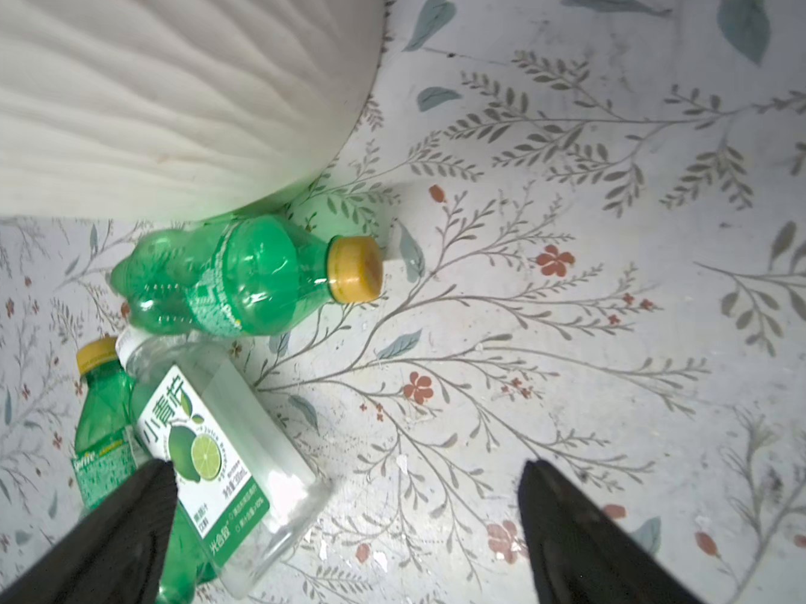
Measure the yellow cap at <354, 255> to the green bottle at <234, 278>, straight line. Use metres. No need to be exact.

0.06

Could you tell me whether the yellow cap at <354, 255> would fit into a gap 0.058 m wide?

yes

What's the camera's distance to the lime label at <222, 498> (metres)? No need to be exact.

0.22

